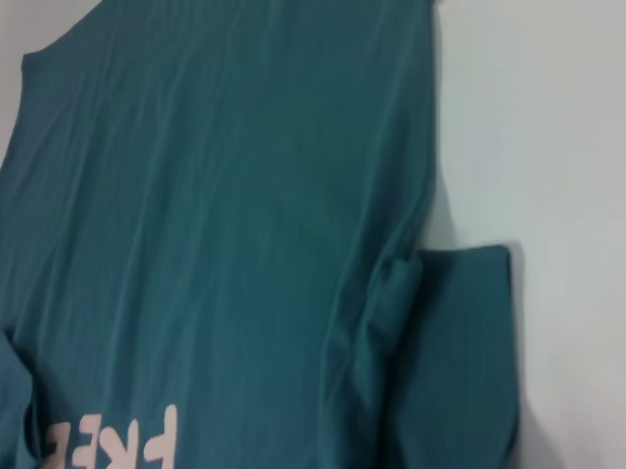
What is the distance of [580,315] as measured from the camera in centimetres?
22.3

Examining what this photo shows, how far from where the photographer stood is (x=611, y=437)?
0.20 metres

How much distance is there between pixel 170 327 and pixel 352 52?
0.20 meters

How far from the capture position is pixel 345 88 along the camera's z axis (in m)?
0.35

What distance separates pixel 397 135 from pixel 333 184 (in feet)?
0.15

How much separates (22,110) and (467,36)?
1.887 feet

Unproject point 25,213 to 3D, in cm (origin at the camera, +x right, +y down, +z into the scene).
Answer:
(-28.7, -2.2, 58.6)

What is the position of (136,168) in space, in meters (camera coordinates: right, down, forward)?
(-0.147, -0.055, 0.479)

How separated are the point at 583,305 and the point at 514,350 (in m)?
0.03

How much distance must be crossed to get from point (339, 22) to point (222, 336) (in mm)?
209

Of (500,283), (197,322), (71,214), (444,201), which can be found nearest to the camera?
(500,283)

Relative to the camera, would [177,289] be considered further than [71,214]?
No

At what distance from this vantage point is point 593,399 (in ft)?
0.69

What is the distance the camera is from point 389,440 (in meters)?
0.25

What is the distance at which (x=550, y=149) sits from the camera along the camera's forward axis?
0.26m

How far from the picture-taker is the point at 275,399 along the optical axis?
298mm

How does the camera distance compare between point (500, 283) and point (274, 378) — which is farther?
point (274, 378)

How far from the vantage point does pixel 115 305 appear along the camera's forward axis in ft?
1.40

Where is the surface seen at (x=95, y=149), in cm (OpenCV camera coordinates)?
(-20.2, -7.9, 53.9)

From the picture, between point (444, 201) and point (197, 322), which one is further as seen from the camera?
point (197, 322)

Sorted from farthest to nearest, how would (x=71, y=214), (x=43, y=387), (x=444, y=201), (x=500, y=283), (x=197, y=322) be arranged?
(x=71, y=214)
(x=43, y=387)
(x=197, y=322)
(x=444, y=201)
(x=500, y=283)

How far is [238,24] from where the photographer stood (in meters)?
0.46

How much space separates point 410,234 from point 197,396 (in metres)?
0.15
